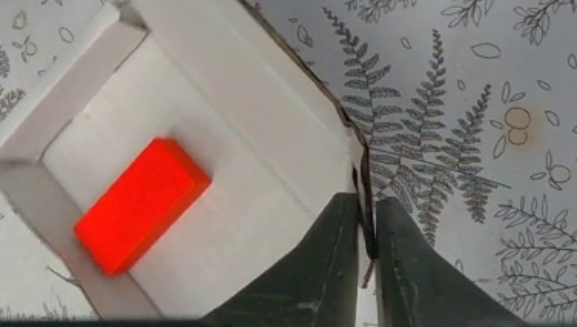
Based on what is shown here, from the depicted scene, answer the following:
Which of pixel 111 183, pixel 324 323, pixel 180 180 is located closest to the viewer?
pixel 324 323

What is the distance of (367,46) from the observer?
0.812 ft

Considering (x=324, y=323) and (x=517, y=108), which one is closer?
(x=324, y=323)

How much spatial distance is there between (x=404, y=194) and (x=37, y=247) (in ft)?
0.512

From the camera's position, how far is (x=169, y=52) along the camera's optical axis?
0.266m

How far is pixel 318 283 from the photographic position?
9.3 cm

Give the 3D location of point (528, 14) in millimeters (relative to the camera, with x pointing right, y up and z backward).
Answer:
(86, 53, -228)

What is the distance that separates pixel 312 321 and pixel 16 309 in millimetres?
247

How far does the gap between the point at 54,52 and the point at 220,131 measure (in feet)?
0.284

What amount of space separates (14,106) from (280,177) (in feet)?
0.416

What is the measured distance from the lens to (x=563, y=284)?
8.74 inches

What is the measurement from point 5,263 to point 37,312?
0.084 feet

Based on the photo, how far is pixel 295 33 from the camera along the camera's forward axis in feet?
0.843

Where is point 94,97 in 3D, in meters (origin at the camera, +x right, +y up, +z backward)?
(-0.077, 0.027, -0.279)

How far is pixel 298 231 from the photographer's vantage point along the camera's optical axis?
250mm

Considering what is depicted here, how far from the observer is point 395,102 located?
243 mm

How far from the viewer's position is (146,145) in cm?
27.2

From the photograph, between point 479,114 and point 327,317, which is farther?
point 479,114

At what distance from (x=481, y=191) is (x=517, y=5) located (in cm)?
6.8

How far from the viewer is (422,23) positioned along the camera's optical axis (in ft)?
0.789

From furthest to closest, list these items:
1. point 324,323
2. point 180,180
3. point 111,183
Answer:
point 111,183, point 180,180, point 324,323

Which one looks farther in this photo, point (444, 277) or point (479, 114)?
point (479, 114)

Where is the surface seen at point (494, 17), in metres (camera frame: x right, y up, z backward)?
(0.075, 0.053, -0.232)
